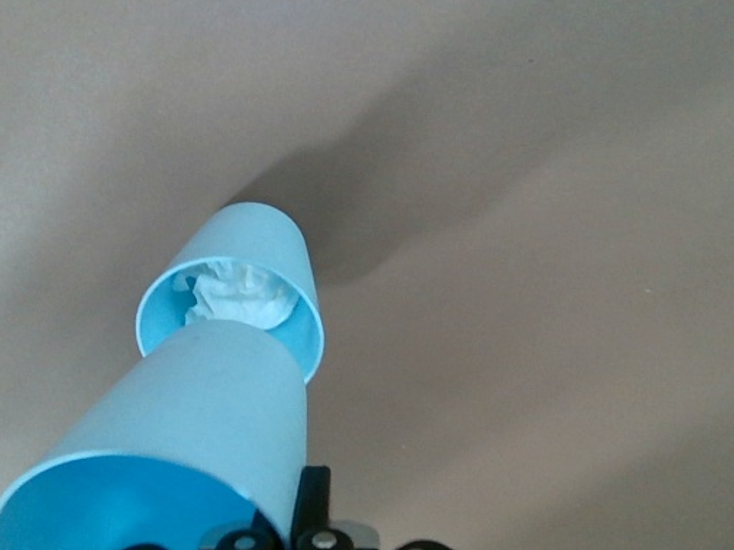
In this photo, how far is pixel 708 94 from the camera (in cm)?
26.7

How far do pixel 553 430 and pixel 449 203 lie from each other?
0.587 ft

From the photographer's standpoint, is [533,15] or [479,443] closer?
[533,15]

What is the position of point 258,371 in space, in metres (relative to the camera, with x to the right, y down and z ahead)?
(-0.030, 0.027, 0.155)

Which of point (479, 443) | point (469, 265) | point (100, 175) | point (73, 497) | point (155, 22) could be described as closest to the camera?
point (73, 497)

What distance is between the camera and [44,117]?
0.823 feet

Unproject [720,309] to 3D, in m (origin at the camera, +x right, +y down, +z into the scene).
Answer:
(0.201, 0.020, 0.328)

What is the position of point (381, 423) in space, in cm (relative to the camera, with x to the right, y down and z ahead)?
(0.9, 9.5, 35.5)

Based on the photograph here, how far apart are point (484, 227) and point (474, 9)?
104 mm

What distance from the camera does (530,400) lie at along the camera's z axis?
35.4 centimetres

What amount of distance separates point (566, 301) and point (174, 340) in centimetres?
23.0

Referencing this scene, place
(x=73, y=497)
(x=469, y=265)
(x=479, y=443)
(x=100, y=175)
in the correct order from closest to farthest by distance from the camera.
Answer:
(x=73, y=497) < (x=100, y=175) < (x=469, y=265) < (x=479, y=443)

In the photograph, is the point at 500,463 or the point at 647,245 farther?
the point at 500,463

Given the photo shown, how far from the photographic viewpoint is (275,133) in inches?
10.33

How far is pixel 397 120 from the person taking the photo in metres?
0.264

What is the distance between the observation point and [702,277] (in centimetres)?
31.6

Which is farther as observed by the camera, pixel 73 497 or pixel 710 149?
pixel 710 149

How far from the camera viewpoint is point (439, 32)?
0.808 ft

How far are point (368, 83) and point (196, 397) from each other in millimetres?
174

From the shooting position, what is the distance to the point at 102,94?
0.248 m

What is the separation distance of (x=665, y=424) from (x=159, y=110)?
35.7 cm

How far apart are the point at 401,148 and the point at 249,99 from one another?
7.4 centimetres

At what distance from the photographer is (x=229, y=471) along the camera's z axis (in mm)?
116
